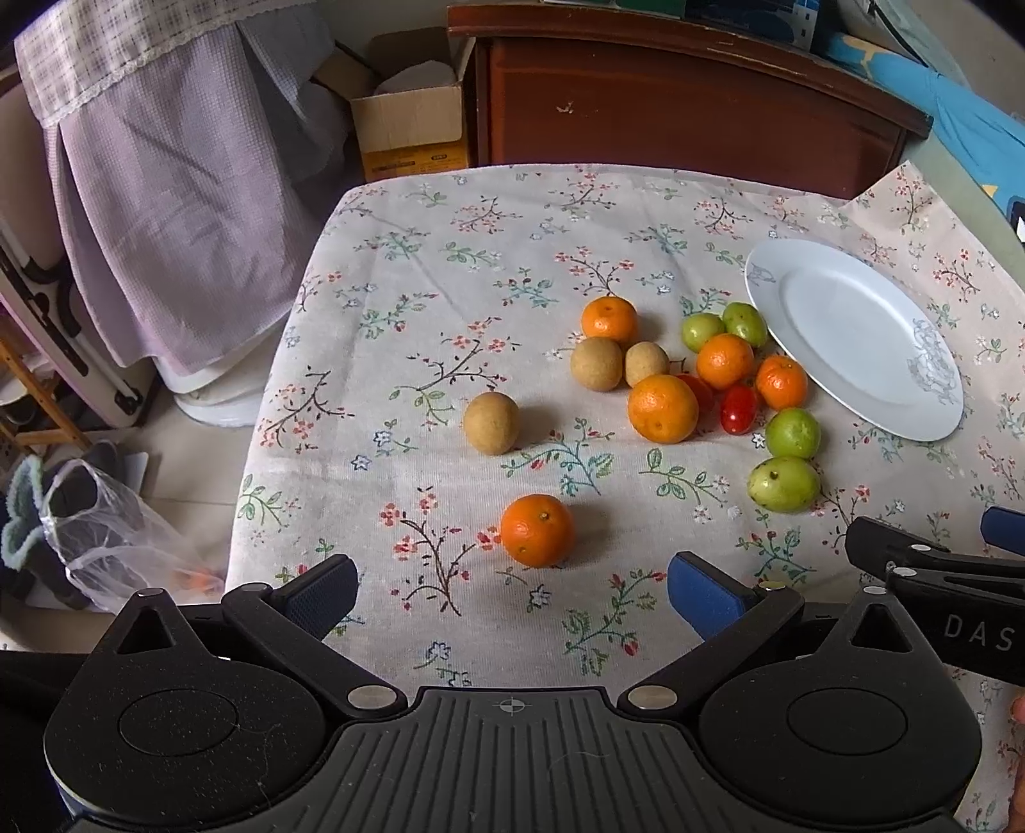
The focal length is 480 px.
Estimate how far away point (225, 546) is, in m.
0.530
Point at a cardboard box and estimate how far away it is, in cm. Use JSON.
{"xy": [410, 129], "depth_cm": 44.2}
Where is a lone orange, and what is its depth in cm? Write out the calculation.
Position in the image: (537, 530)
Edge pixels: (537, 493), (537, 568)
Apparent size = 568 - 493 = 75 px
Physical size ≈ 2.9 cm
Depth = focal length · physical size / apparent size = 480 · 2.9 / 75 = 18.6 cm
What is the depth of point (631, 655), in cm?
17.3
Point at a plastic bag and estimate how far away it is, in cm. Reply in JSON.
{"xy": [109, 539], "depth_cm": 38.5}
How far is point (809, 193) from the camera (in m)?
0.384
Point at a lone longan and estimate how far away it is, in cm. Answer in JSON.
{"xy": [492, 423], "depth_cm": 21.1}
